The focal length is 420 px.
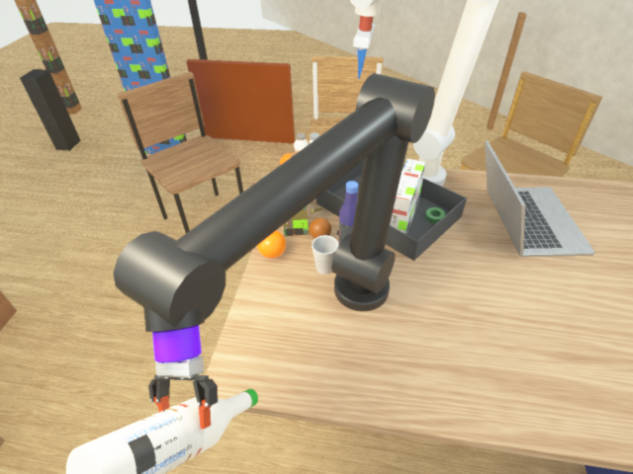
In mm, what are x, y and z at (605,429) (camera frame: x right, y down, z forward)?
(579, 385, 849)

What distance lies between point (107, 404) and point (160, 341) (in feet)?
5.10

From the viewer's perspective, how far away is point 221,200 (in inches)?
113.61

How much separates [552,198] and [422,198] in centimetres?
41.1

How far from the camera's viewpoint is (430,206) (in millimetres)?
1360

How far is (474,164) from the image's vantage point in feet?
7.67

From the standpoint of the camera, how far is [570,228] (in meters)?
1.26

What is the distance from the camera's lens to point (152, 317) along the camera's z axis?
594mm

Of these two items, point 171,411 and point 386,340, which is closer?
point 171,411

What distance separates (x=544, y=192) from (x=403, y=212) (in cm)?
55.4

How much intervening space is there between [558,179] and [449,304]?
725mm

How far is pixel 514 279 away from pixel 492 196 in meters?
0.34

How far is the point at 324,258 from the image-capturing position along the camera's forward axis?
43.56 inches

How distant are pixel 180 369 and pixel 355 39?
3.481ft

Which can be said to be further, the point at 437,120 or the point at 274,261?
the point at 437,120

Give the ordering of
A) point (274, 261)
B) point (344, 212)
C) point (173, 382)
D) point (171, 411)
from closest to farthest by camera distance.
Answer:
point (171, 411) < point (344, 212) < point (274, 261) < point (173, 382)

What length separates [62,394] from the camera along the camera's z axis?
1894mm

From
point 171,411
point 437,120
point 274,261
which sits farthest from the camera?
point 437,120

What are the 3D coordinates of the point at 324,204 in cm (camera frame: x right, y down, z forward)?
(2.7, -10.3, 135.7)

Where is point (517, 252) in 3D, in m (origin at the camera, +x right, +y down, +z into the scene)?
(0.573, 0.044, 1.207)

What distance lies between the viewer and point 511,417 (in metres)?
0.87

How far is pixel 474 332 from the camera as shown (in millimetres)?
1020
